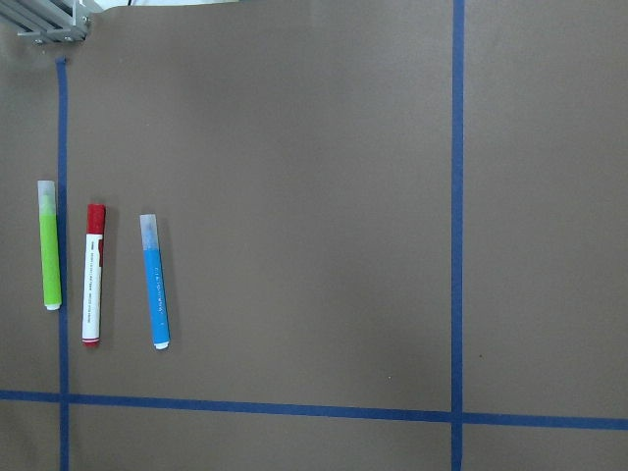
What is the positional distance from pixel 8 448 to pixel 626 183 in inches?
26.17

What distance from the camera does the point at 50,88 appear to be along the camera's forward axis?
477mm

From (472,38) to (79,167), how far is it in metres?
0.41

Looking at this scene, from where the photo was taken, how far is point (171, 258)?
0.46 metres

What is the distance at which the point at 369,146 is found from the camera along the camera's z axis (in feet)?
1.41

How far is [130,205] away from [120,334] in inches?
5.20

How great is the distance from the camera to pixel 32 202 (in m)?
0.48

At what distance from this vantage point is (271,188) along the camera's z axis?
0.44m

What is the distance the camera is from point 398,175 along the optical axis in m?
0.43

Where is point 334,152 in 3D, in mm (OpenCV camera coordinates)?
(19, -78, 435)

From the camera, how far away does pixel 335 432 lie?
43.1 centimetres

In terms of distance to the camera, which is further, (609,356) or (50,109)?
(50,109)

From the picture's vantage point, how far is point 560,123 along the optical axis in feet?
1.33

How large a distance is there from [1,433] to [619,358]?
2.021ft

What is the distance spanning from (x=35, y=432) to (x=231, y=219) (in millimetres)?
308

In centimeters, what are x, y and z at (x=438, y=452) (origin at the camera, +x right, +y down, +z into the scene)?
(11.4, 20.2, 41.7)

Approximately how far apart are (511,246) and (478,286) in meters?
0.05

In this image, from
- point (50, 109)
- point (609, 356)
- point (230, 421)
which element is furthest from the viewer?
point (50, 109)

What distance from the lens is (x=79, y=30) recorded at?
1.496ft

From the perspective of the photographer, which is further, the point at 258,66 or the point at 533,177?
the point at 258,66

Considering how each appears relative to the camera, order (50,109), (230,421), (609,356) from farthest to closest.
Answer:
(50,109) > (230,421) > (609,356)

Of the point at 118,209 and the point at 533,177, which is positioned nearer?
the point at 533,177

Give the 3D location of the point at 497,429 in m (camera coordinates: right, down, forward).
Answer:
(0.166, 0.177, 0.410)
